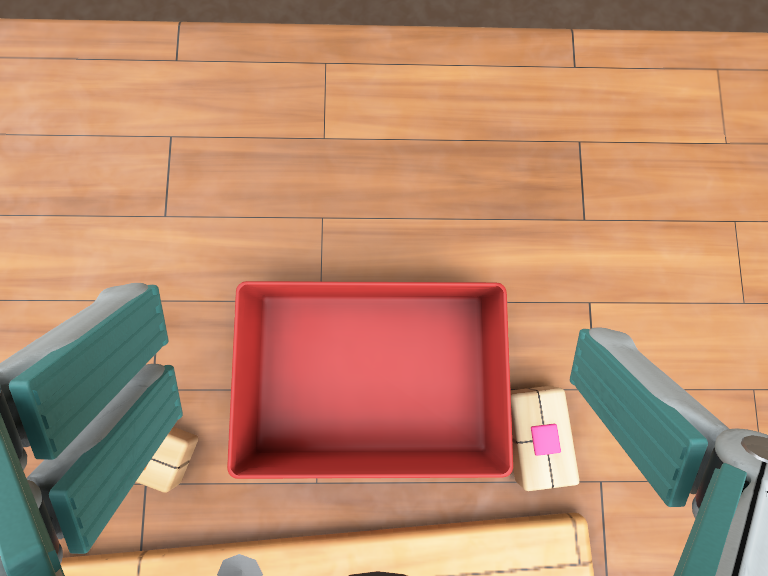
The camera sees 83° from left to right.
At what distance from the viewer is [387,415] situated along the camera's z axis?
19.10 inches

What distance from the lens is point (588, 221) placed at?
0.53 metres

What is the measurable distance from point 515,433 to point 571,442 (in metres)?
0.06

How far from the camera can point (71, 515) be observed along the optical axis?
3.52 inches

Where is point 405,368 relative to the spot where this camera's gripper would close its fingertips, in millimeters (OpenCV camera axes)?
(27, 71, 361)

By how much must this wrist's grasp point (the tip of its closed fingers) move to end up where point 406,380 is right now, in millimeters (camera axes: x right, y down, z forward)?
(28, 85, 360)

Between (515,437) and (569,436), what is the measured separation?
0.06 metres

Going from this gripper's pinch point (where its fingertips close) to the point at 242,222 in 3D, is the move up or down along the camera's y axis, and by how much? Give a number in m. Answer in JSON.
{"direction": "up", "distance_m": 0.097}

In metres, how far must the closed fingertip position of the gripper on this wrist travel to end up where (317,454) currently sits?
0.38

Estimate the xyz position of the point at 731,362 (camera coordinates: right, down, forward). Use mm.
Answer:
(404, 87, 506)

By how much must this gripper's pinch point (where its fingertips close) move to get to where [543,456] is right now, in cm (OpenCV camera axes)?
(16.9, 15.6, 32.2)

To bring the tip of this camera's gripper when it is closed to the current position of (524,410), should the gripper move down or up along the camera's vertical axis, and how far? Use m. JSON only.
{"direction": "down", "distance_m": 0.109}

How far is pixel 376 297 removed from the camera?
50.1cm

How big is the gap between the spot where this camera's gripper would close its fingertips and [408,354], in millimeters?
369

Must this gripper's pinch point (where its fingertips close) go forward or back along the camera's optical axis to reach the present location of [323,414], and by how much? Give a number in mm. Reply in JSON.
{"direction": "forward", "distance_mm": 352}

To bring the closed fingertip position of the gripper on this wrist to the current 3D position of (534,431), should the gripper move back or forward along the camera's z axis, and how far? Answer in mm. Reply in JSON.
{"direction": "forward", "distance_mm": 323}

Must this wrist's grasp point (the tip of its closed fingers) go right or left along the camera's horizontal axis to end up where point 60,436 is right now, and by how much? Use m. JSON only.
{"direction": "left", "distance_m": 0.060}

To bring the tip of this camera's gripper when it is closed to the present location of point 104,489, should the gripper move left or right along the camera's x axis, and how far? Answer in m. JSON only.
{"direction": "left", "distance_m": 0.060}

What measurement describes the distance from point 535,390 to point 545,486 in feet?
0.32

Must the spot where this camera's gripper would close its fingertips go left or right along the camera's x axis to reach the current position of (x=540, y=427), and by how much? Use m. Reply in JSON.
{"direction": "right", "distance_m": 0.166}
